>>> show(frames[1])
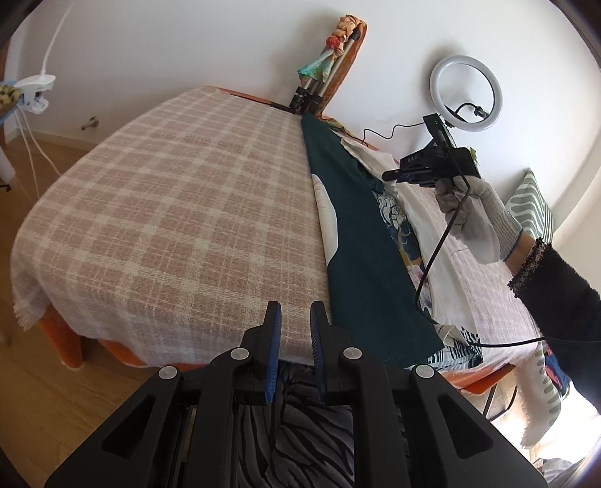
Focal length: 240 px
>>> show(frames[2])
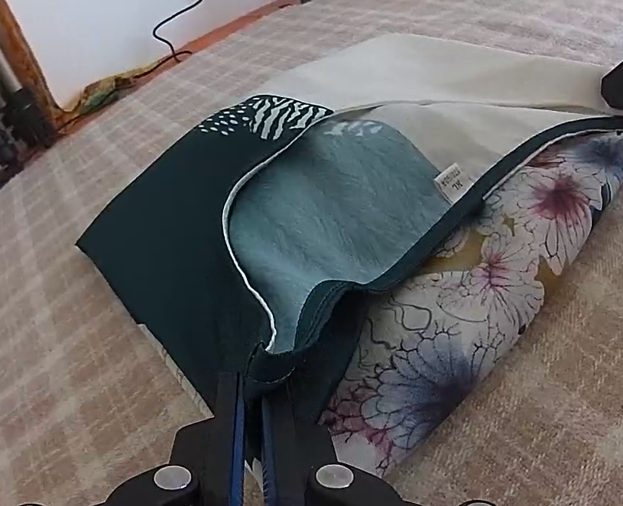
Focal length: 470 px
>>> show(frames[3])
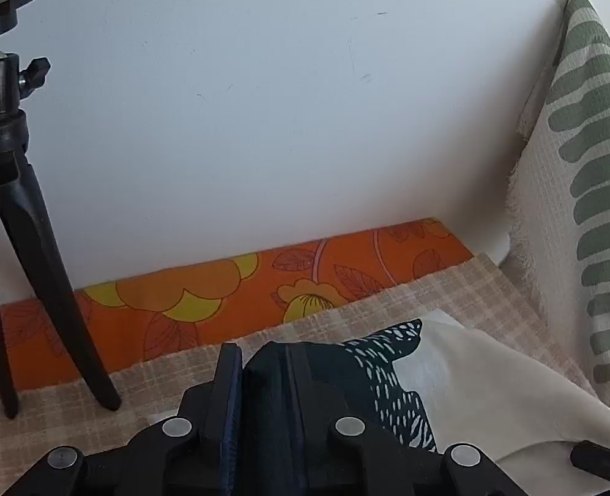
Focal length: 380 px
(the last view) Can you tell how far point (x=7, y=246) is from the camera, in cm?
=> 20 cm.
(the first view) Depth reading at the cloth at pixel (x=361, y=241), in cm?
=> 26 cm.
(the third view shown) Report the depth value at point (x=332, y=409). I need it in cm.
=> 9 cm.
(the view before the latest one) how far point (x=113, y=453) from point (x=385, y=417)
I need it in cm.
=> 11 cm.
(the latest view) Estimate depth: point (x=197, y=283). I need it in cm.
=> 31 cm.
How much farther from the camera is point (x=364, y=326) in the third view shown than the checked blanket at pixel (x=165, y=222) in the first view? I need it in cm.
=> 14 cm.
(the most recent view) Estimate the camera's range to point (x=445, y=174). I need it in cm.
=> 45 cm.
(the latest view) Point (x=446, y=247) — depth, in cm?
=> 47 cm.
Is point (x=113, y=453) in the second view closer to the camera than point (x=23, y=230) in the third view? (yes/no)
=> No.
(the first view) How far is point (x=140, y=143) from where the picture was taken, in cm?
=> 23 cm.
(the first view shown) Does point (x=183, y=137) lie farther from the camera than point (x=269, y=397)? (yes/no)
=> Yes.
